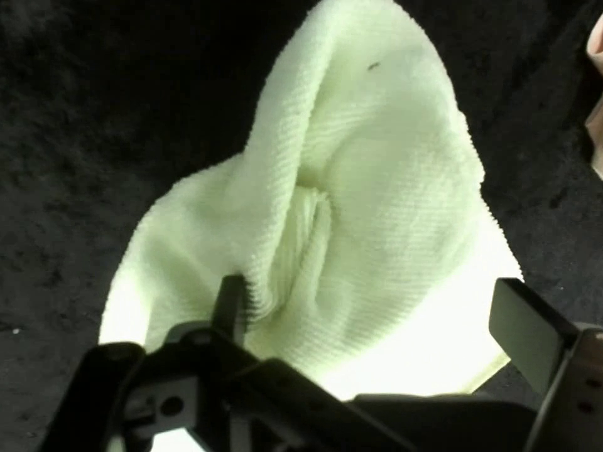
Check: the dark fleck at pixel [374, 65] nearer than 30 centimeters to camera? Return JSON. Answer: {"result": true}
